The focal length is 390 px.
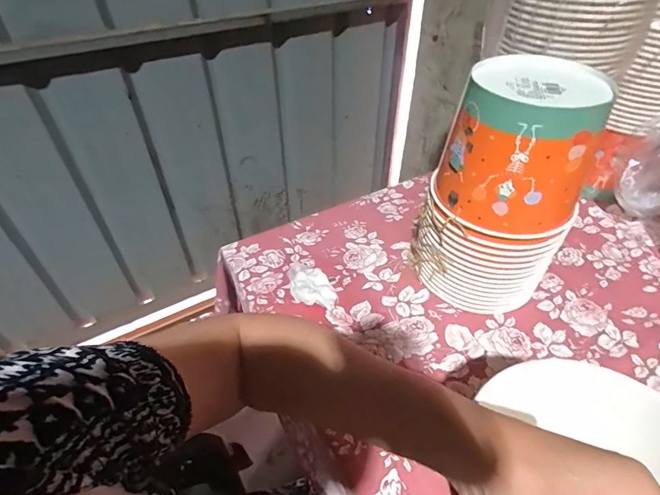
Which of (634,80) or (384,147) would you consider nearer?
(634,80)

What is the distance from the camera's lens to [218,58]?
1075mm

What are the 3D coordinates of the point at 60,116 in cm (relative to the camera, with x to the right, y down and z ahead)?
(-70.9, -34.5, 101.5)

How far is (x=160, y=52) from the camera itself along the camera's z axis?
987mm

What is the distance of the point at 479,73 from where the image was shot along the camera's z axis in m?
0.39

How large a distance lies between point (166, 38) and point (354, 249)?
77.4cm

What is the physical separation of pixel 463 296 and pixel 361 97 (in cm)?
106.6

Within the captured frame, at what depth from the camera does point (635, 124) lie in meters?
0.56

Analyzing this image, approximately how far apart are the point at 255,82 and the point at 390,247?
83.1cm

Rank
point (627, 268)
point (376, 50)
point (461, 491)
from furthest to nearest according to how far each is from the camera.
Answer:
point (376, 50) → point (627, 268) → point (461, 491)

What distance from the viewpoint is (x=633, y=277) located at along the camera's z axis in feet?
1.77

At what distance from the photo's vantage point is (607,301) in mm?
507

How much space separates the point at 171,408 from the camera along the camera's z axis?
0.820 feet

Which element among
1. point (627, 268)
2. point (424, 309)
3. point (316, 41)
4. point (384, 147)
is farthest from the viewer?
point (384, 147)

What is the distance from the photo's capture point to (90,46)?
2.915 feet

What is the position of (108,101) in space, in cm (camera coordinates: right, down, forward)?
(-58.4, -38.4, 101.9)

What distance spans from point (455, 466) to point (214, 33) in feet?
3.62

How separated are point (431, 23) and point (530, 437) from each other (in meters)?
1.25

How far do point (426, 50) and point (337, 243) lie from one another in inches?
36.78

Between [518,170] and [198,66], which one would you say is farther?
[198,66]

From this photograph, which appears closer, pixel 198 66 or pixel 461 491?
pixel 461 491

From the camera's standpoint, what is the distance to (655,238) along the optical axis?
1.946 ft

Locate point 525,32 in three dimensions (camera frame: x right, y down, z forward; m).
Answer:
(0.243, -0.268, 0.480)
